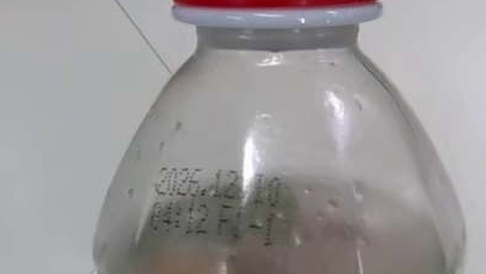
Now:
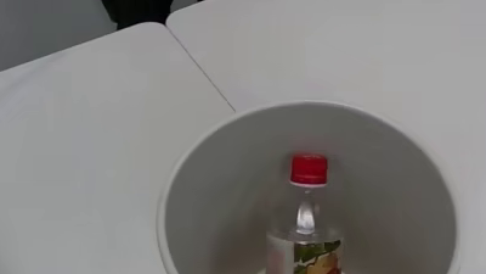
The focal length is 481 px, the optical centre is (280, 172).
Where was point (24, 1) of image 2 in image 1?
out of view
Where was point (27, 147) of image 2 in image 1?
out of view
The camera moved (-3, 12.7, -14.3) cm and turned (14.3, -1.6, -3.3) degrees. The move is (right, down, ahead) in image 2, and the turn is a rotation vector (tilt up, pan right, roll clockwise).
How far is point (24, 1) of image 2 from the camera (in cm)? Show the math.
Match in image 1: out of view, so can't triangulate
Depth by eye ≈ 139.3 cm
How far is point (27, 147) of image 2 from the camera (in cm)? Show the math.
Match in image 1: out of view, so can't triangulate
Depth by eye ≈ 65.8 cm
